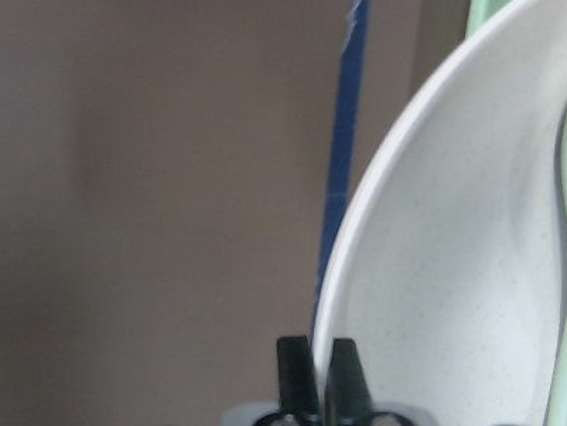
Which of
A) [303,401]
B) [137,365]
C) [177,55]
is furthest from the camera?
[137,365]

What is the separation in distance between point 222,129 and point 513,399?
0.141 metres

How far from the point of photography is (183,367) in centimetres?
27.6

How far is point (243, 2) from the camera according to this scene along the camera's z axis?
249mm

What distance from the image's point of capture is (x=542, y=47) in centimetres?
16.5

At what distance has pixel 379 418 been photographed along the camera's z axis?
0.381 ft

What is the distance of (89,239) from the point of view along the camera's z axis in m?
0.250

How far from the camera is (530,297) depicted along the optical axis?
0.635ft

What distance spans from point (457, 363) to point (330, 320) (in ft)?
0.212

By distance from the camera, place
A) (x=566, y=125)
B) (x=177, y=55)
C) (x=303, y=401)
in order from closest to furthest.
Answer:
1. (x=303, y=401)
2. (x=566, y=125)
3. (x=177, y=55)

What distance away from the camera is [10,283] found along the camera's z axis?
0.801 feet

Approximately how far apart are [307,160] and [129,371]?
0.113m

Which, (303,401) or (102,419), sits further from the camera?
(102,419)

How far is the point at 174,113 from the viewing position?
0.250 metres

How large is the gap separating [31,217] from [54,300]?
0.034 m

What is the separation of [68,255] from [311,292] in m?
0.103

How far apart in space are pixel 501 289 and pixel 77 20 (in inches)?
6.54

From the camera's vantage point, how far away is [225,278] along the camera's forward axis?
273 millimetres

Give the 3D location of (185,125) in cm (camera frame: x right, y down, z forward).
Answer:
(-3.7, -3.3, 25.2)

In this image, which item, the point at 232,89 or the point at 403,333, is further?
the point at 232,89

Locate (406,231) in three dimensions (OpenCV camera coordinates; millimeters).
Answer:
(32, 5, 173)

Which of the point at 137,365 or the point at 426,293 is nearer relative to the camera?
the point at 426,293

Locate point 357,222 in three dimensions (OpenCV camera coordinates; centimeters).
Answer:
(1.6, 0.2, 14.6)
